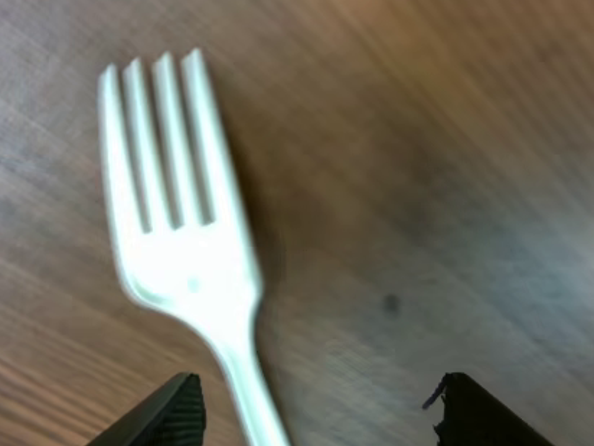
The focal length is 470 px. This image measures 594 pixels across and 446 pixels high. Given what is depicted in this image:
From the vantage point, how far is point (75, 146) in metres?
0.10

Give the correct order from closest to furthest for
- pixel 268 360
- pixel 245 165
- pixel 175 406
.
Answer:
pixel 175 406
pixel 245 165
pixel 268 360

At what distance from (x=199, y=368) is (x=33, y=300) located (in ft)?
0.15

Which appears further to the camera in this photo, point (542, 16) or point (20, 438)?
point (20, 438)

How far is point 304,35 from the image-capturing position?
9.3 cm

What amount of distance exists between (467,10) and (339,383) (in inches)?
3.95

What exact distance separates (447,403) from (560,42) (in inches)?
3.01

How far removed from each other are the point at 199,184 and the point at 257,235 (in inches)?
0.72

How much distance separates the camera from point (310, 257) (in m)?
0.12

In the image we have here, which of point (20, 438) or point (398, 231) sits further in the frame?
point (20, 438)

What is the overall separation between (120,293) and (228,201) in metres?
0.04

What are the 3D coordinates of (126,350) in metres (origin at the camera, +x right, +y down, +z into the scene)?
(-0.046, 0.035, 0.129)

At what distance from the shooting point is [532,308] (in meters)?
0.12

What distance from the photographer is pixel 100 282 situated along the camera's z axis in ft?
0.39

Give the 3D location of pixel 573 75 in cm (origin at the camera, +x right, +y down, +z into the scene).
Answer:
(5.8, -3.1, 9.5)

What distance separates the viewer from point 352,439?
5.68 inches

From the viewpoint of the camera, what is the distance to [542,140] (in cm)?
10.1

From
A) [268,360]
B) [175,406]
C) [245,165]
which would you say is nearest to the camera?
[175,406]

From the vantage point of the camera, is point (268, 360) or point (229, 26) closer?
point (229, 26)

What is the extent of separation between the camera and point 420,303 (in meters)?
0.12

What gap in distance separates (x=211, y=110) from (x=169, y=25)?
0.058ft

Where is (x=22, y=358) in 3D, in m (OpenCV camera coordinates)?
(-0.075, 0.037, 0.131)

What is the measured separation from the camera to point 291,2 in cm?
9.1
